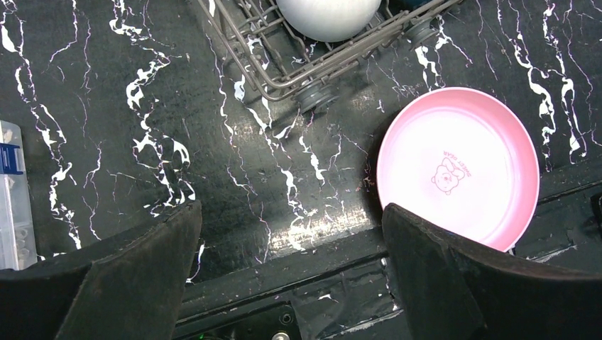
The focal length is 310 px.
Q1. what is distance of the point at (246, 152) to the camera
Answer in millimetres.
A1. approximately 327 millimetres

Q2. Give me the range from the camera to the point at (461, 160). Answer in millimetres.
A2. approximately 361 millimetres

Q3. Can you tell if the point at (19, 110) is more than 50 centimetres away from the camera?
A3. nope

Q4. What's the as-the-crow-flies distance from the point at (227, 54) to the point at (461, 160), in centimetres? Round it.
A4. approximately 29 centimetres

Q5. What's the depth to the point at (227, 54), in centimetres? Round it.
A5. approximately 33 centimetres

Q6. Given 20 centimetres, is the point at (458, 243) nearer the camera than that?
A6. yep

